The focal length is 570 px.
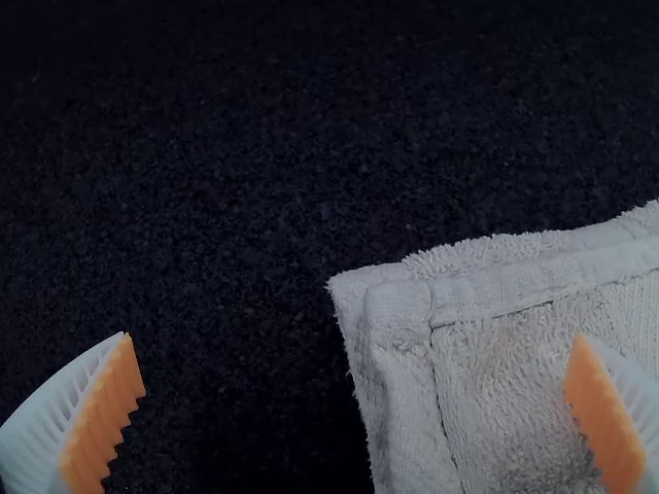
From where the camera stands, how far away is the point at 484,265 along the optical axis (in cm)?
14.0

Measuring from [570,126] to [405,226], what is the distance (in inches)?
2.85

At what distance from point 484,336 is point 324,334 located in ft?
0.15

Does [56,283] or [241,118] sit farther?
[241,118]

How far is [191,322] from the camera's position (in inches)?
6.01

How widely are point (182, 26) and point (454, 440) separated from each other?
17.1 centimetres

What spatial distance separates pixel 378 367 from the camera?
12.8cm

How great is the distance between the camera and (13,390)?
0.14 metres

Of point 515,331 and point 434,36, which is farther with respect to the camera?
point 434,36

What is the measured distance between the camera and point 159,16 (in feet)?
0.63

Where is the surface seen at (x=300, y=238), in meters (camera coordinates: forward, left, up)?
(0.162, 0.017, 0.005)

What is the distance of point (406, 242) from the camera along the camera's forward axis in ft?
0.54

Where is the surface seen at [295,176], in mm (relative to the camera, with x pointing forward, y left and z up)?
(169, 19, 24)

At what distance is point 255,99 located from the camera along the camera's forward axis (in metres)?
0.18

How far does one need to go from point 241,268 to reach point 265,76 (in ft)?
0.22

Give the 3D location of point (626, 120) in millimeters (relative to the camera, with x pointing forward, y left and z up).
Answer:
(183, -99, 50)

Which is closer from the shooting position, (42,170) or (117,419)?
(117,419)

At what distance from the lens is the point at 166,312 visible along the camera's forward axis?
15.3 cm

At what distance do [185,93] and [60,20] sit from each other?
8.8 centimetres

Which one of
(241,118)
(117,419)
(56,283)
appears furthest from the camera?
(241,118)

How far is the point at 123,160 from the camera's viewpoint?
169 mm

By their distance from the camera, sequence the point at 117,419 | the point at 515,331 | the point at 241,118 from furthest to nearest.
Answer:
the point at 241,118
the point at 515,331
the point at 117,419

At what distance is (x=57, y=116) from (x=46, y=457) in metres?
0.14
